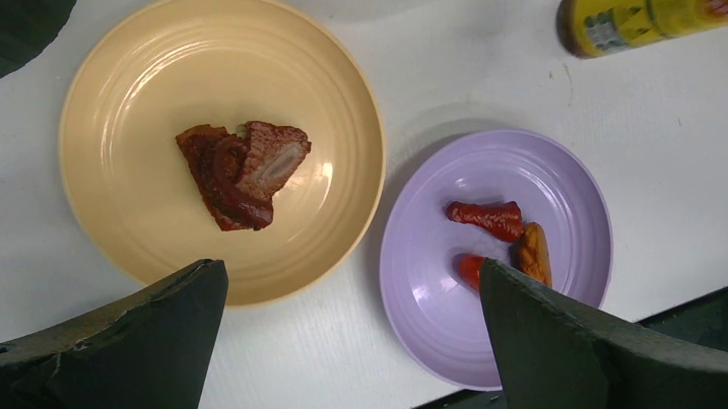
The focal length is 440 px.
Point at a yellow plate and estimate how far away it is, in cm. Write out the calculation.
Location: (218, 59)
Opposite edges: (65, 103), (381, 186)
Apparent span = √((381 − 65)² + (186 − 103)²) = 327 px
Physical span ≈ 19.8 cm
Distance from the camera = focal length × physical span / apparent span = 440 × 19.8 / 327 = 26.6 cm
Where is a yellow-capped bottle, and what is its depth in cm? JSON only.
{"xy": [638, 7], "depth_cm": 29.5}
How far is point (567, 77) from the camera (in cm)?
36.3
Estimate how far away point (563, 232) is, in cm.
36.3
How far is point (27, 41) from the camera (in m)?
0.246
